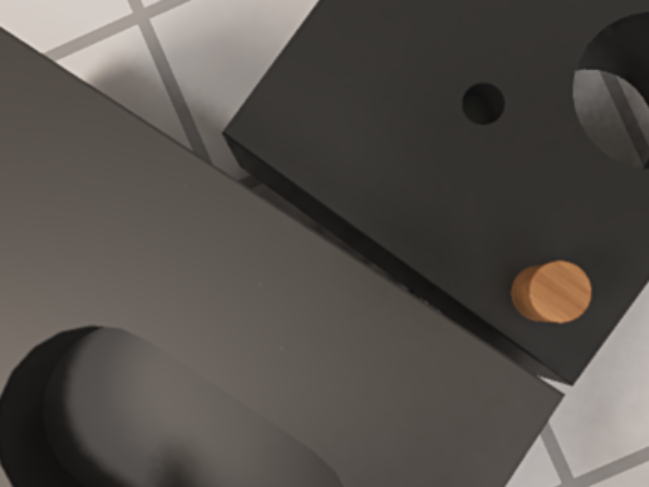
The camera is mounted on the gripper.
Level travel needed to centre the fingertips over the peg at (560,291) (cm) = 6.8 cm
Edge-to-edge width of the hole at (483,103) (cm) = 0.9 cm
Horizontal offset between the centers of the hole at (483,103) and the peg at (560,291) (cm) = 4.2 cm
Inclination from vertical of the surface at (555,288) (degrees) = 90°
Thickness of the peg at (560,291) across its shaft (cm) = 1.2 cm
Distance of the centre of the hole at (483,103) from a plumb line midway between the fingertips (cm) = 9.5 cm
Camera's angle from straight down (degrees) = 5°
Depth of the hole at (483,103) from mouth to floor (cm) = 1.0 cm
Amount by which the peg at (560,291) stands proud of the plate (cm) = 1.3 cm
